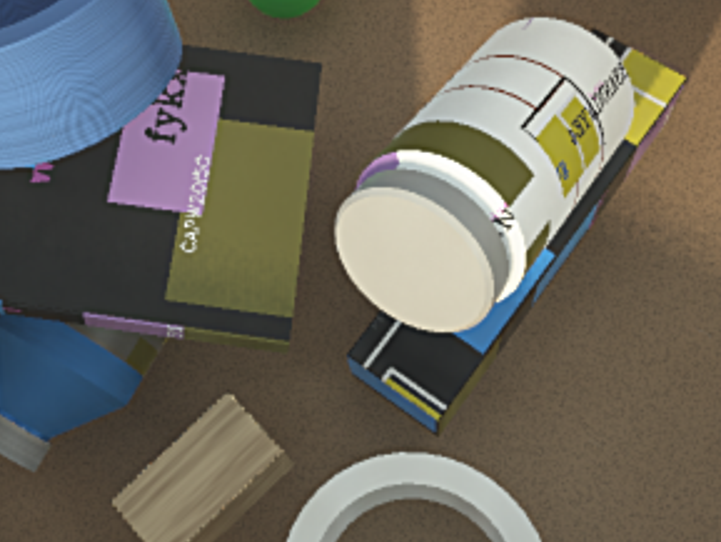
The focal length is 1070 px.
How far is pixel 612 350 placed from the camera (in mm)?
474

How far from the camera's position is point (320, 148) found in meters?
0.51

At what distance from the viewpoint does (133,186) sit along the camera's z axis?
1.384 feet

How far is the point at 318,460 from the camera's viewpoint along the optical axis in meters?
0.47

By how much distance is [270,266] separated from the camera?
0.42m

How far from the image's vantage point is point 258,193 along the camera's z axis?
16.88 inches

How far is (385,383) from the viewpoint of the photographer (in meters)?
0.44

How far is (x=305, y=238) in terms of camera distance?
1.635ft
